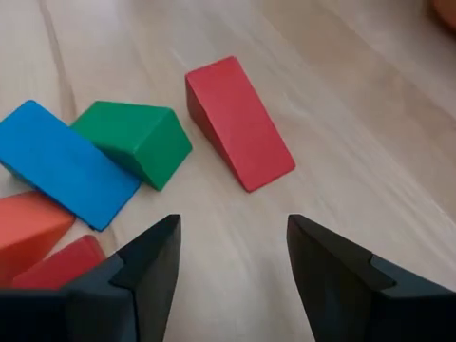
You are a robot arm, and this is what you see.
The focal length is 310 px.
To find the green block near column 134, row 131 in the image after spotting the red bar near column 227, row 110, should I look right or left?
left
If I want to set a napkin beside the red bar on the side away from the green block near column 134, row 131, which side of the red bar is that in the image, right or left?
right
